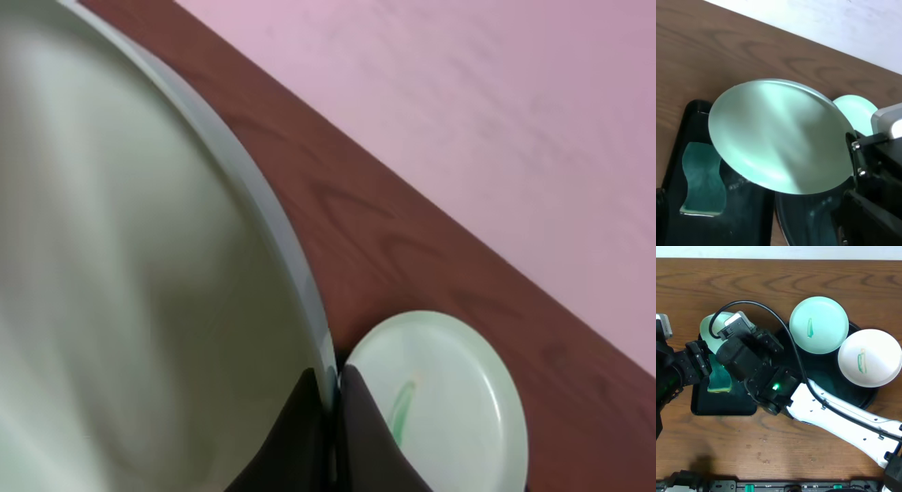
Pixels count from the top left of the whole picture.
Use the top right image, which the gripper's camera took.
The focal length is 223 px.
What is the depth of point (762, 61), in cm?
54.1
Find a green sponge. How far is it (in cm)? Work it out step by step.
Position in the image: (702, 181)
Opposite edges: (702, 215), (705, 143)
Span in pixels = sqrt((705 - 702)**2 + (215 - 143)**2) = 72 px
Real span ~ 12.3 cm
Distance from the camera = focal length * real span / span in pixels = 223 * 12.3 / 72 = 38.1 cm
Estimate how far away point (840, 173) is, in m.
0.272
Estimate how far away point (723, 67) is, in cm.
49.9
